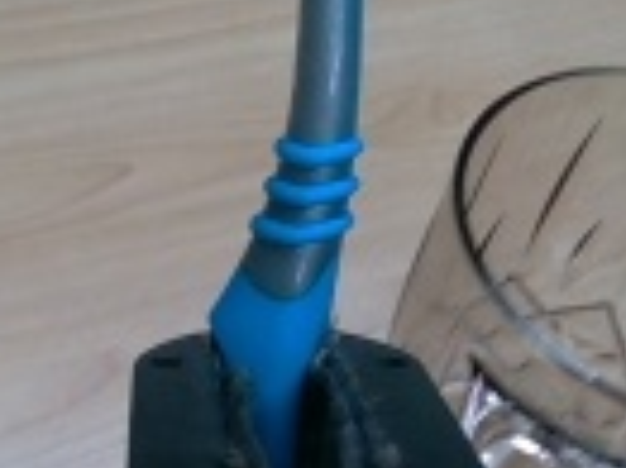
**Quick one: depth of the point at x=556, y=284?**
about 252 mm

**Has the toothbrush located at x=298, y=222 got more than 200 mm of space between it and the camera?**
no

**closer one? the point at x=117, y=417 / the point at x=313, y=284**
the point at x=313, y=284

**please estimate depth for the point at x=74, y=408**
about 249 mm

